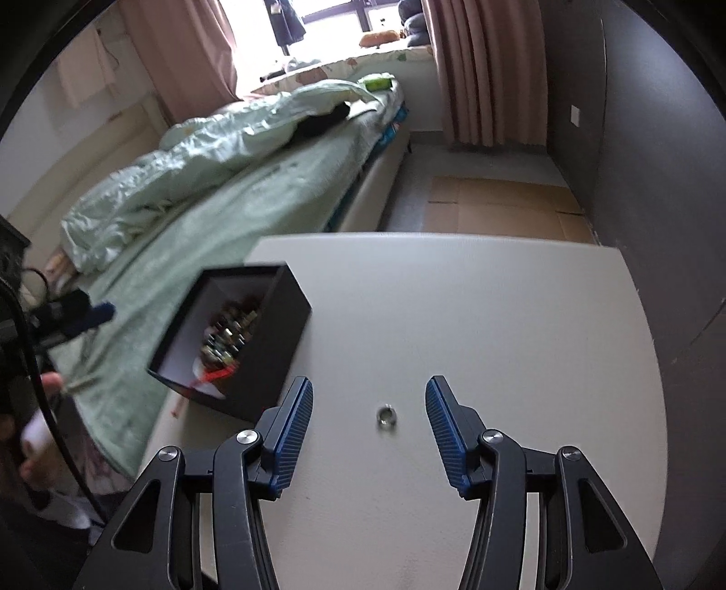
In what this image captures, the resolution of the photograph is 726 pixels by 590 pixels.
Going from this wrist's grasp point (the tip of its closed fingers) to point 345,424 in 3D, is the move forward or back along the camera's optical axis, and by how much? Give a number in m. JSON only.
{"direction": "forward", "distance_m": 0.047}

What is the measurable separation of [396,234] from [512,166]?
1265 mm

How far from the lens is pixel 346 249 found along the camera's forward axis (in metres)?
0.283

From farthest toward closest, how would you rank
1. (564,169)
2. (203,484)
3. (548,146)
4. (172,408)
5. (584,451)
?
(548,146), (564,169), (172,408), (584,451), (203,484)

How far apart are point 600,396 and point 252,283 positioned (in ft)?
0.943

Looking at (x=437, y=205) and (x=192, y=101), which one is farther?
(x=192, y=101)

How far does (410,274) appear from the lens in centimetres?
24.3

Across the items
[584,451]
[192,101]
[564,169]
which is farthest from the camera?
[192,101]

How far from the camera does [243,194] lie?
47.4 cm

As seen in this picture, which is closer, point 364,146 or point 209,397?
point 209,397

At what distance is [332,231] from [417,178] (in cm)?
81.5

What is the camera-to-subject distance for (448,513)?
126 millimetres

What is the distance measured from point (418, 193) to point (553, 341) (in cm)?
108.3

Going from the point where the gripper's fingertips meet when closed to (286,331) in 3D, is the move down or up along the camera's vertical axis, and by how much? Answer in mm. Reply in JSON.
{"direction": "up", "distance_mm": 23}

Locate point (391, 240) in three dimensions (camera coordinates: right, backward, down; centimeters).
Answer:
(2.5, -27.5, -7.3)

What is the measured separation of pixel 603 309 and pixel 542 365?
0.083 metres

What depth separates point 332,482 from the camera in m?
0.153

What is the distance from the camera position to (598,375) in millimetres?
144

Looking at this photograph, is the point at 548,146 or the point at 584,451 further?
the point at 548,146

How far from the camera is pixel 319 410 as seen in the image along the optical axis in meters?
0.187

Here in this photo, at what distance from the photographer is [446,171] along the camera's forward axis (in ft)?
3.881

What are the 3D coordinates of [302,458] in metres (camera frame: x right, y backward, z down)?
(-0.043, -0.167, 0.097)

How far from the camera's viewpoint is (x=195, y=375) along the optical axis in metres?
0.206

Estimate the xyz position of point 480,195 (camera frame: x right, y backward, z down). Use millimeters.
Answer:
(467, -1010, -480)

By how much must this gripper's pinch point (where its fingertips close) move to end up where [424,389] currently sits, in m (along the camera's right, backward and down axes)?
(0.037, -0.050, 0.014)

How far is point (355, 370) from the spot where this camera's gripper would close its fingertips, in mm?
72

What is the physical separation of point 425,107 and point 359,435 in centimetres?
165.2
